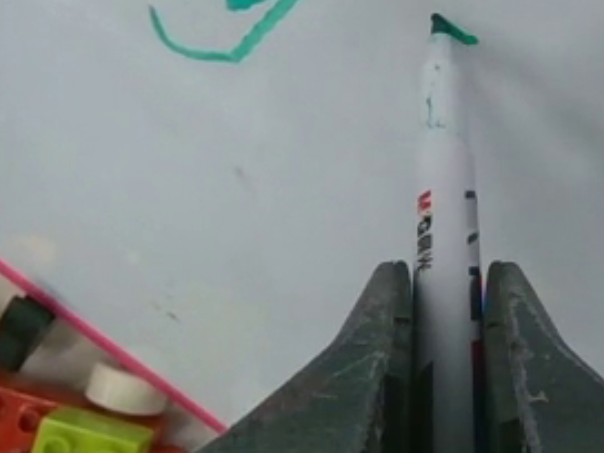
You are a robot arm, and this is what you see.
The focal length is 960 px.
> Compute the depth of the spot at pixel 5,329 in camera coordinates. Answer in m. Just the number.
0.344
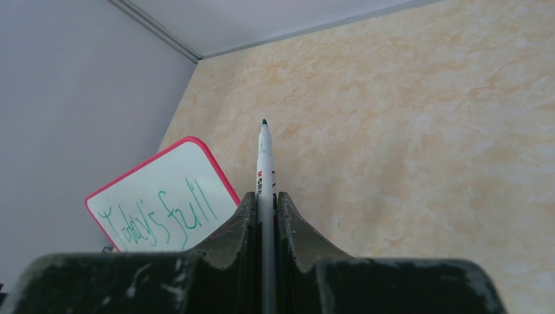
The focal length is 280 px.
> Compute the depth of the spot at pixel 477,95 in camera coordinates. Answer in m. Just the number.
0.372
